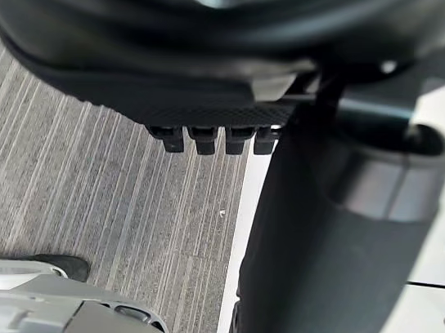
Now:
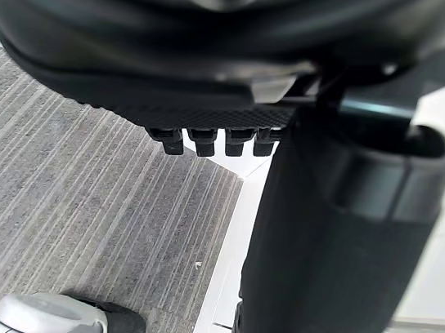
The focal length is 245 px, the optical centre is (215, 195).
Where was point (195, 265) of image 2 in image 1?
[220, 214]
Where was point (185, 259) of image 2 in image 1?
[209, 210]
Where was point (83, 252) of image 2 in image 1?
[115, 216]
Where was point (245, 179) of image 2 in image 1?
hidden
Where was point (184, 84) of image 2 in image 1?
on the gripper
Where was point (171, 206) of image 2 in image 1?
[188, 161]
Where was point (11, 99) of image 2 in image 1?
out of view
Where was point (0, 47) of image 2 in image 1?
out of view
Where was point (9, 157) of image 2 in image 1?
[14, 129]
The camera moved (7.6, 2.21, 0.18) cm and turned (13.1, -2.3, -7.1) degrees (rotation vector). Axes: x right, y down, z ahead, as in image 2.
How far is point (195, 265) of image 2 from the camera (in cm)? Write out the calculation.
In image 1: (220, 214)
Lens distortion: small
Without the rotation = (220, 214) rotated by (-13.1, 2.3, 7.1) degrees = (224, 273)
Disparity in x = 224 − 195 = 29 px
Pixels from centre = 224 − 215 = 9 px
Depth = (focal length × move right − pixels from centre × move ahead) / disparity = (245 × 7.6 − 9 × 0.18) / 29 = (1862 − 1.62) / 29 = 1860.38 / 29 = 64.2 cm
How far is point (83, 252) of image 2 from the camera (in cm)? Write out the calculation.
In image 1: (115, 216)
Lens distortion: small
Without the rotation = (115, 216) rotated by (-13.1, 2.3, 7.1) degrees = (117, 261)
Disparity in x = 117 − 83 = 34 px
Pixels from centre = 117 − 215 = -98 px
Depth = (focal length × move right − pixels from centre × move ahead) / disparity = (245 × 7.6 − (-98) × 0.18) / 34 = (1862 − (-17.64)) / 34 = 1879.64 / 34 = 55.3 cm
